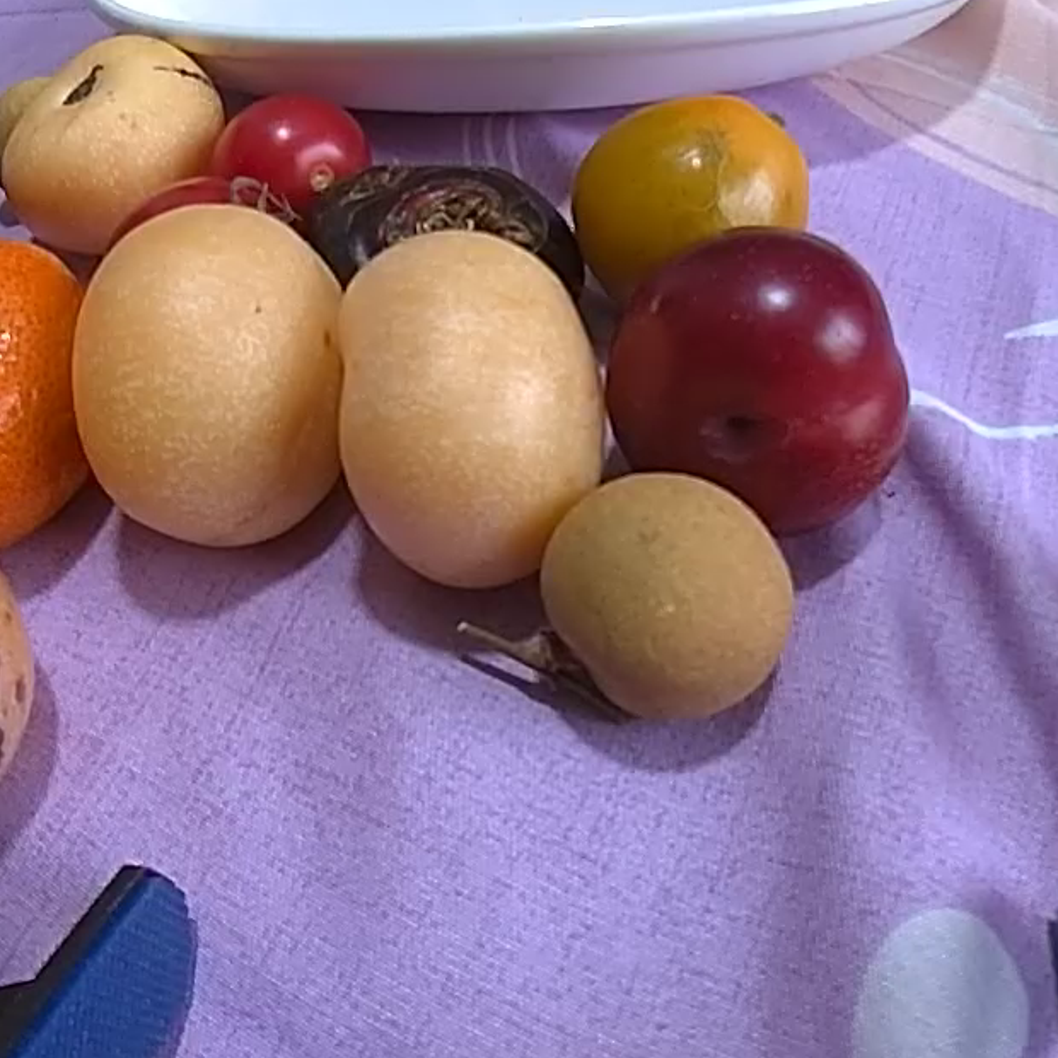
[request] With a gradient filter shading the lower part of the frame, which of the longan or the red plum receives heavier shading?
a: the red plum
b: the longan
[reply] b
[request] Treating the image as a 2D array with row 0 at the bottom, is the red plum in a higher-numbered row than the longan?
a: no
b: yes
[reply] b
